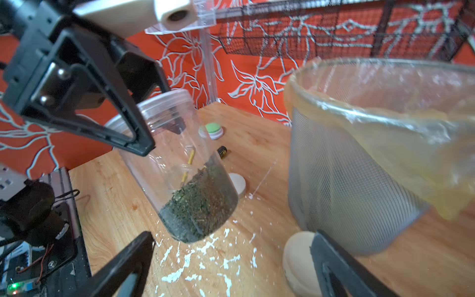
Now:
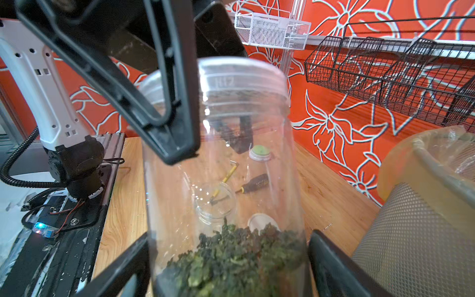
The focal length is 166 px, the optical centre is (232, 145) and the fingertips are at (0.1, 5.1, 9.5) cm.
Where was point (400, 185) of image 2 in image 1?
[293, 111]
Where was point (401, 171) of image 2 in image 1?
[290, 100]
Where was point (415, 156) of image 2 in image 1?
[291, 87]
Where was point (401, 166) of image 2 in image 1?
[289, 97]
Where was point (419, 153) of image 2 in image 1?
[292, 85]
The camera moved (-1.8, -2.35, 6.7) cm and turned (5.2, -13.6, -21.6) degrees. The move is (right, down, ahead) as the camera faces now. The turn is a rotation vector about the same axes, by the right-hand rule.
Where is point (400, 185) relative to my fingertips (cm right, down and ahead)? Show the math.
Match in image 1: (293, 111)
Lens distortion: small
With the camera's turn undone = (293, 111) rotated by (-5.2, 13.6, 21.6) degrees = (348, 158)
Shift in x = 348 − 400 = -52 px
Pixels from centre = 348 − 232 = 116 px
Depth = (focal length × move right − pixels from centre × move ahead) ÷ shift = (166 × (-1.8) − 116 × 6.7) ÷ (-52) = (-298.8 − 777.2) ÷ (-52) = -1076 ÷ (-52) = 20.7 cm
Right of the camera ≈ 20.9 cm
Down from the camera ≈ 4.7 cm
From the fingertips = (right, down, depth) − fingertips = (20.9, 4.7, 20.7) − (0.1, 5.1, 9.5) = (20.8, -0.4, 11.2) cm
Between the fingers? no
